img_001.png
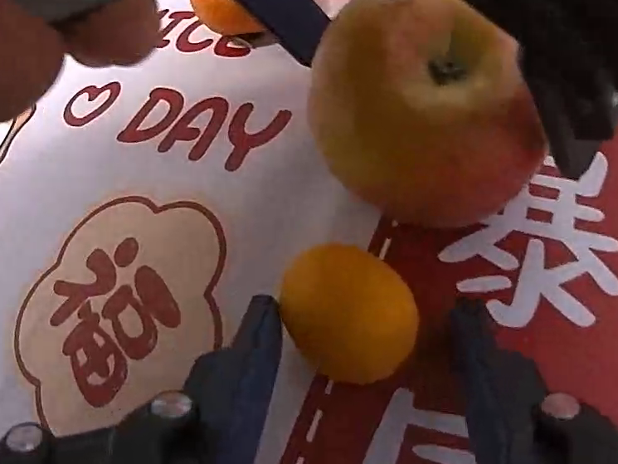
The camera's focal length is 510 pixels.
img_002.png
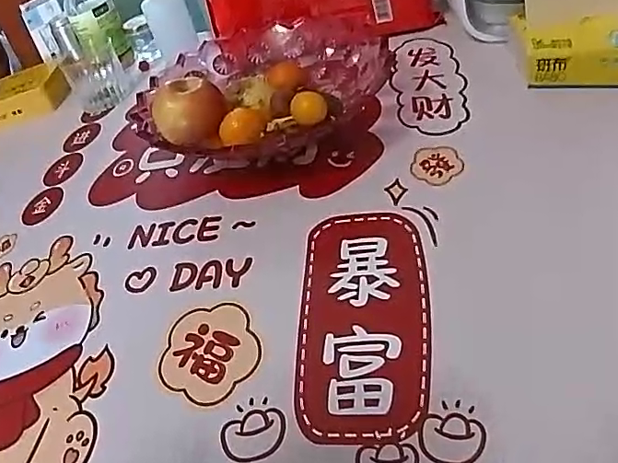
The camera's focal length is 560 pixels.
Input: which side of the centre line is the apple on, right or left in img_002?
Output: left
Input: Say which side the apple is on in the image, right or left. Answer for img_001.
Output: right
